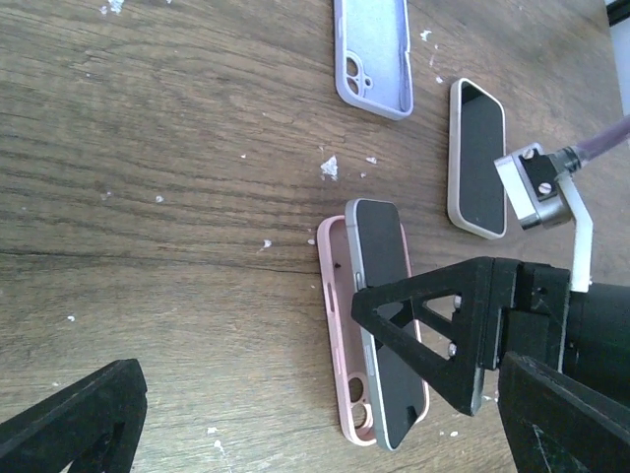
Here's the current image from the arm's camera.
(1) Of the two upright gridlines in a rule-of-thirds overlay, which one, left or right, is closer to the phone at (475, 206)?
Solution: right
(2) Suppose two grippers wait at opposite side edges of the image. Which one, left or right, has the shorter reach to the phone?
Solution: right
